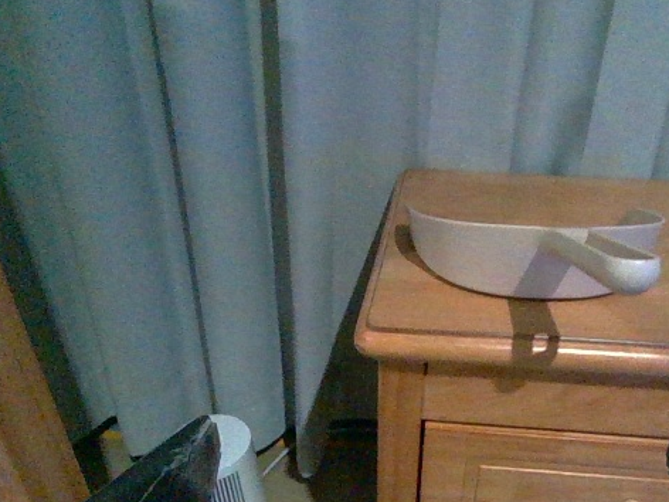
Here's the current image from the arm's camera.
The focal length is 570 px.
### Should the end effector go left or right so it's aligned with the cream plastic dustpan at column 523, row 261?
Right for the cream plastic dustpan at column 523, row 261.

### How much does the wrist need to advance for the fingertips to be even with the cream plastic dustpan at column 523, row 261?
The cream plastic dustpan at column 523, row 261 is 31.5 cm ahead.

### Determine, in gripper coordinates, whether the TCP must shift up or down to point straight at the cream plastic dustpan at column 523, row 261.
Shift down.

